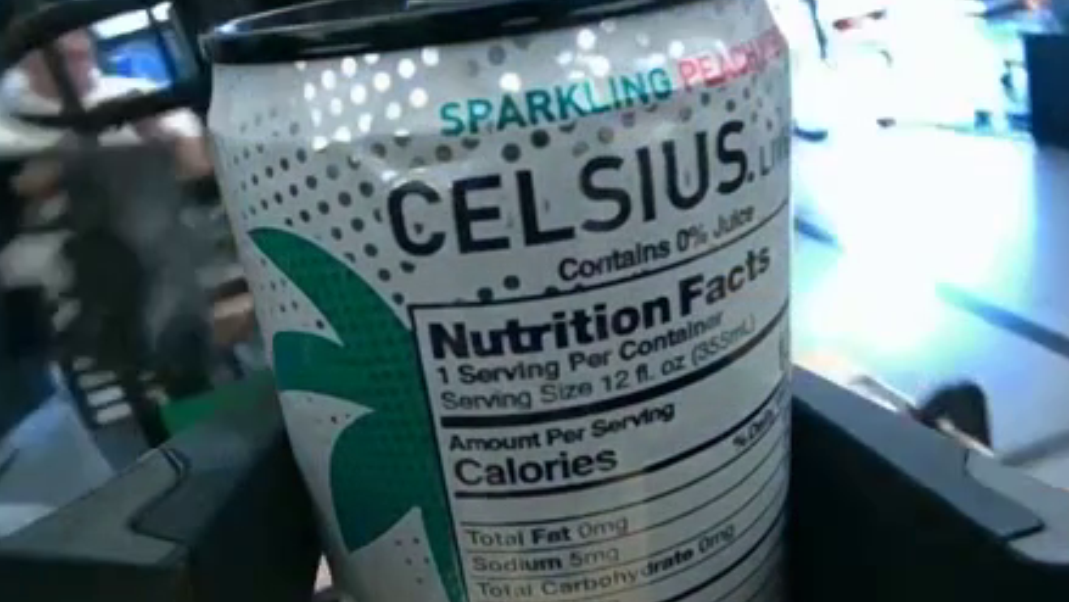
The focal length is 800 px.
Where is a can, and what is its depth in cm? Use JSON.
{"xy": [500, 137], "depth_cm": 6.0}
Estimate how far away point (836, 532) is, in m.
0.082
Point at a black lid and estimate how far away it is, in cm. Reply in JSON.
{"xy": [490, 15], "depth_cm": 5.9}
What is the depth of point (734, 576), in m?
0.078
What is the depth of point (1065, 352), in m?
1.995
